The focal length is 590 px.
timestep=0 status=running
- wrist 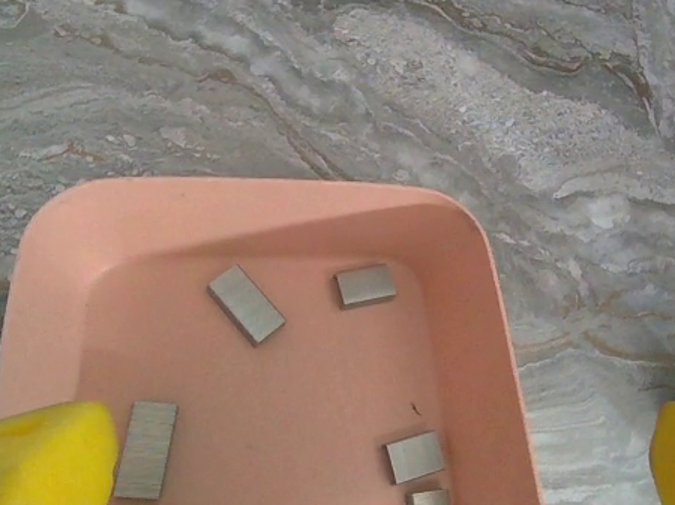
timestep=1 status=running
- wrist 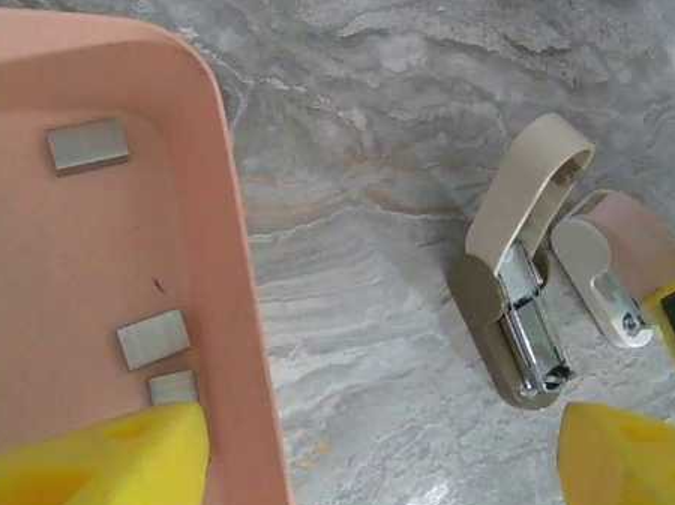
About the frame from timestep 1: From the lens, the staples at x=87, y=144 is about 0.168 m away.
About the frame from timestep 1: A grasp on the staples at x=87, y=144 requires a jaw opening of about 0.014 m.
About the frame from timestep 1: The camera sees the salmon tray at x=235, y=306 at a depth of 0.148 m.
